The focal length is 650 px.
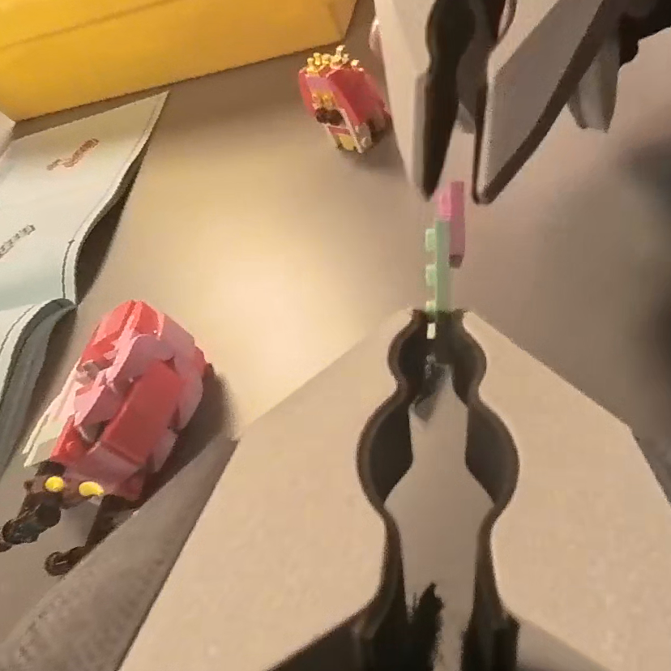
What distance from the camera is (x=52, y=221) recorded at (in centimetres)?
38.3

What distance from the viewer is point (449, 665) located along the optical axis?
15.7 centimetres

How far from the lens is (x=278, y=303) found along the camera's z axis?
0.280 metres

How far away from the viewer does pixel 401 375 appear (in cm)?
11.1

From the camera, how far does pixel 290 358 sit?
0.836 ft

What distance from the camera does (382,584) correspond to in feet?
0.236

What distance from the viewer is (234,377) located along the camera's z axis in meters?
0.261

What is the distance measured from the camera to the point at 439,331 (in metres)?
0.139

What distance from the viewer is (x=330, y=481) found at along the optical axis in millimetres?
88
